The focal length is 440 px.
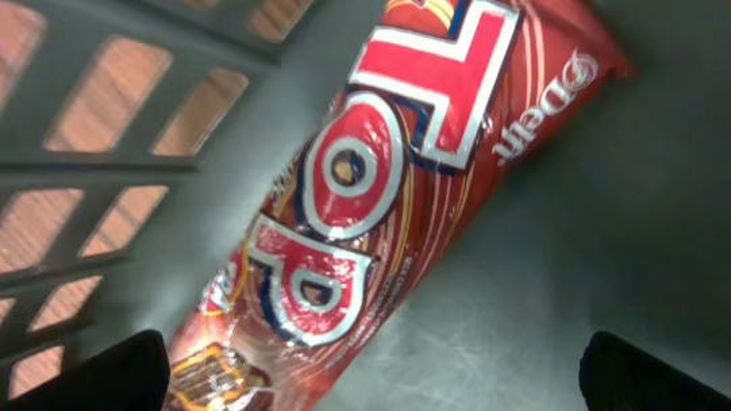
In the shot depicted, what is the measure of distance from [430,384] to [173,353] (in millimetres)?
74

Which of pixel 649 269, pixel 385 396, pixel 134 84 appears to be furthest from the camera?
pixel 385 396

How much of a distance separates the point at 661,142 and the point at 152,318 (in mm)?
149

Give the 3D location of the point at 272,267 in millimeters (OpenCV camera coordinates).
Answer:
(-23, 15, 109)

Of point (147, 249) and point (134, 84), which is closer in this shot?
point (134, 84)

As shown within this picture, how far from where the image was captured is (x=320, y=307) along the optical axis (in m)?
0.109

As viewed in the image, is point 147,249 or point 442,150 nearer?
point 442,150

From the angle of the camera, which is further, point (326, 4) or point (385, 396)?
point (385, 396)

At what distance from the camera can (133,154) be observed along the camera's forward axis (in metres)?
0.094

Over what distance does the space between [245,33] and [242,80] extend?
0.013m

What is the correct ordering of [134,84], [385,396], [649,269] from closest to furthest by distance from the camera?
[134,84], [649,269], [385,396]

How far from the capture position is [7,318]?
0.354 ft

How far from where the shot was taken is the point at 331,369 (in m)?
0.120

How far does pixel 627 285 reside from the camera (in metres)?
0.102

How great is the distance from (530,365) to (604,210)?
4.4 cm

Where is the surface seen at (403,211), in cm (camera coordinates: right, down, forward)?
(0.8, 0.1, 9.6)

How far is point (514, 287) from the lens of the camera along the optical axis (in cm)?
11.0

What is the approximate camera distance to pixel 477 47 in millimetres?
85

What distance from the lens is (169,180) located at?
111mm

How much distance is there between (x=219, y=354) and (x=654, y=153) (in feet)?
0.386

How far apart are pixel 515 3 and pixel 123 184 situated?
0.303 ft

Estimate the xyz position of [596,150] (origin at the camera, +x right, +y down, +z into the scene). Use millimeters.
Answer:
(53, -13, 99)

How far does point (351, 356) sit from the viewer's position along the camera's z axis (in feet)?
0.389
